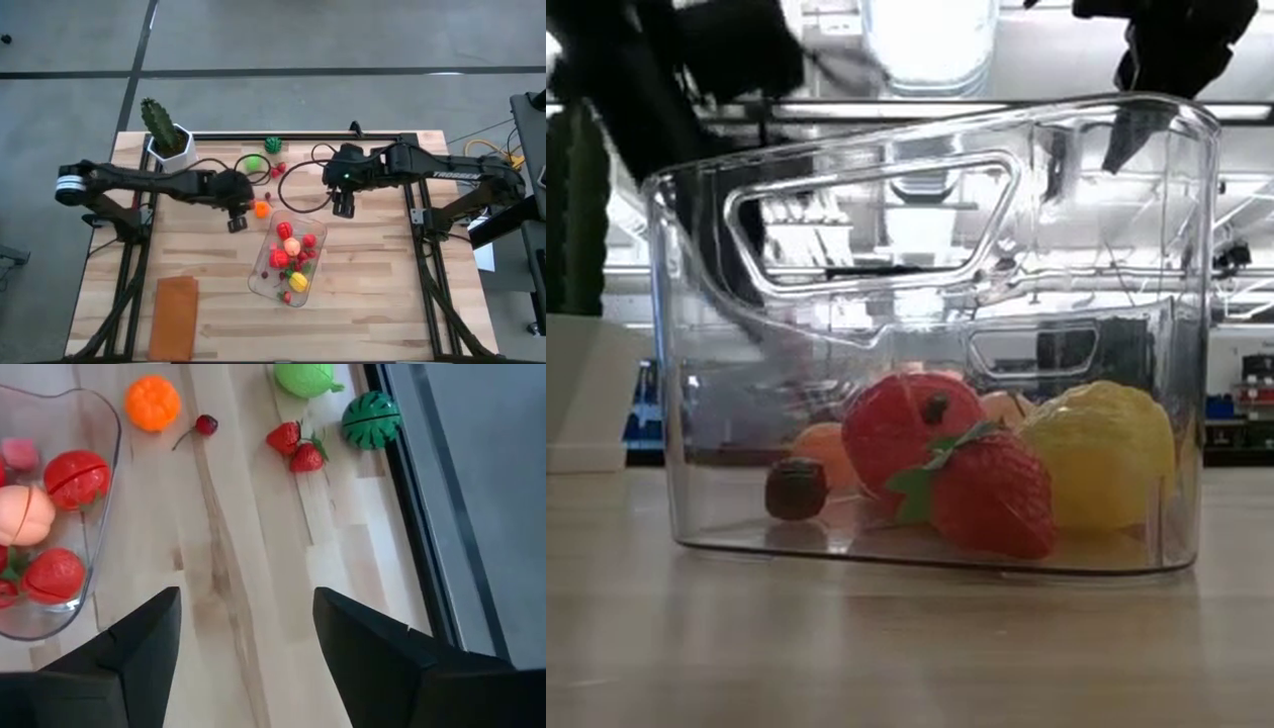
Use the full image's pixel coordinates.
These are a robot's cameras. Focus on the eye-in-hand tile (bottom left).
**What depth does the camera see the cherry at (204, 425) at?**
339 millimetres

**For my lab report, what is the width of the dark green melon at (371, 420)?**
60 millimetres

**distance from camera to the dark green melon at (371, 420)?**
348 millimetres

